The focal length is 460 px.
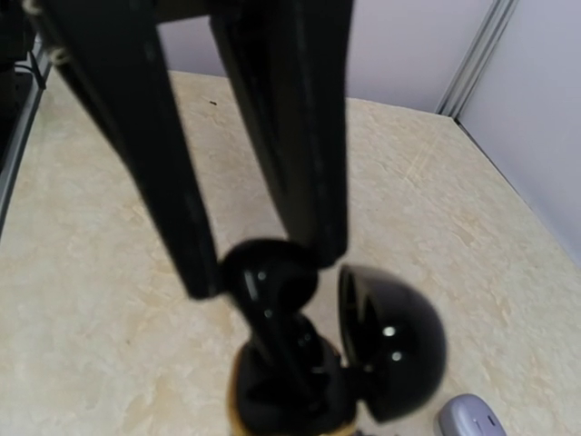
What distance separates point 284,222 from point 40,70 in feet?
1.989

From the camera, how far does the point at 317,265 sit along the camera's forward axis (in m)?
0.085

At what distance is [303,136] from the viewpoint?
75 mm

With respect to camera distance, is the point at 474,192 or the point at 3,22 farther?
the point at 474,192

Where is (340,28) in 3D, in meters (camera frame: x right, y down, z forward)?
(0.009, -0.031, 0.071)

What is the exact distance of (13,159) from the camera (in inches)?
16.73

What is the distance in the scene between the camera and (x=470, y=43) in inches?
32.34

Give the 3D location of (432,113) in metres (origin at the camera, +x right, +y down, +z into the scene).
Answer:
(0.279, -0.198, 0.850)

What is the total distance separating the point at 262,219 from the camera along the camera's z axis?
471mm

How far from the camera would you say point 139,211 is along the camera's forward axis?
0.428 metres

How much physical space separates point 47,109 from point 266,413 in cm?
53.2

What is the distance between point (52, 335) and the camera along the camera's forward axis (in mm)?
307

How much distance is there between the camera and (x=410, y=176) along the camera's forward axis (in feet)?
2.082

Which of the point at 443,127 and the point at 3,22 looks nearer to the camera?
the point at 3,22

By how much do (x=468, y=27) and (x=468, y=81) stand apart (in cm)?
10.7

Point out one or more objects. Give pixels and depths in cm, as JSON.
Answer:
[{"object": "black earbud", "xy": [268, 280], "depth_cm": 7.9}]

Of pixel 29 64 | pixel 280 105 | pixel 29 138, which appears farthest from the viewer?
pixel 29 64

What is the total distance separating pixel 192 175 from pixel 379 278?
0.147ft
